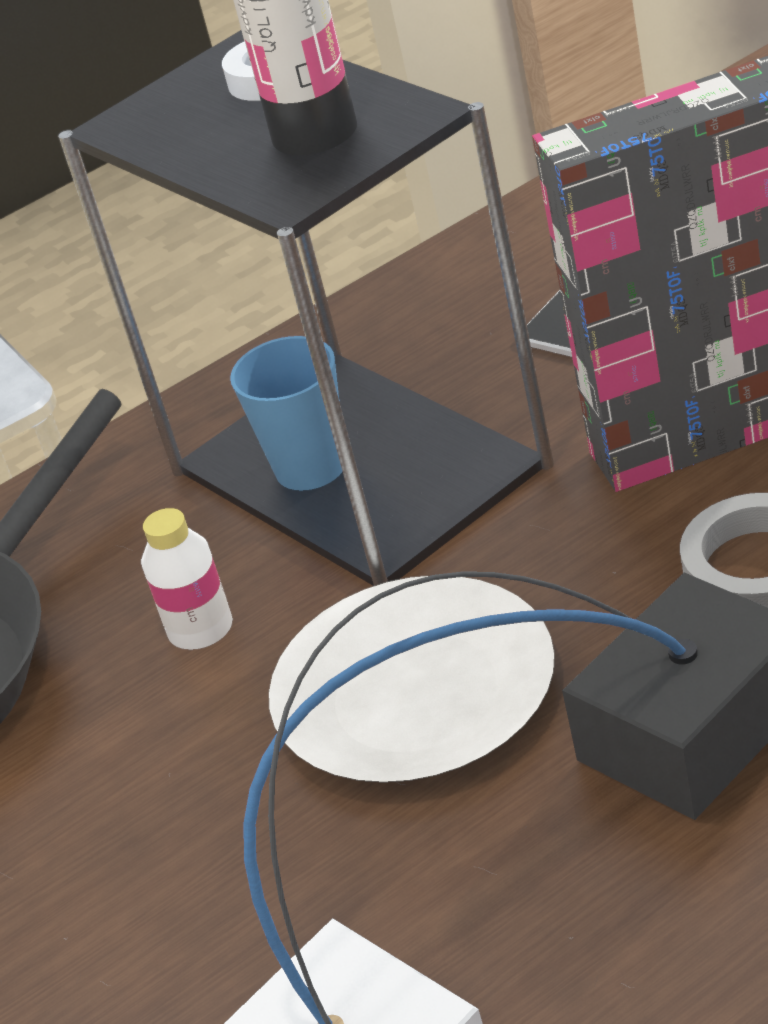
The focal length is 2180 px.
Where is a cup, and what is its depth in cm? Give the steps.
Location: (290, 418)
Opposite edges: (263, 343), (304, 489)
Apparent size = √((304 − 263)² + (489 − 343)²) = 152 px
True size ≈ 11.6 cm
Distance from the camera = focal length × true size / apparent size = 2180 × 11.6 / 152 = 166.4 cm
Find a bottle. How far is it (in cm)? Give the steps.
Location: (184, 582)
Opposite edges: (159, 510), (206, 646)
Apparent size = √((206 − 159)² + (646 − 510)²) = 144 px
True size ≈ 10.9 cm
Distance from the camera = focal length × true size / apparent size = 2180 × 10.9 / 144 = 165.0 cm
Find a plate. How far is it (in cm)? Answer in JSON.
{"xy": [418, 687], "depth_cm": 150.2}
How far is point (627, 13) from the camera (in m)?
2.86
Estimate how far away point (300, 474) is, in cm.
167.5
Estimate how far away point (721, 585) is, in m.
1.49
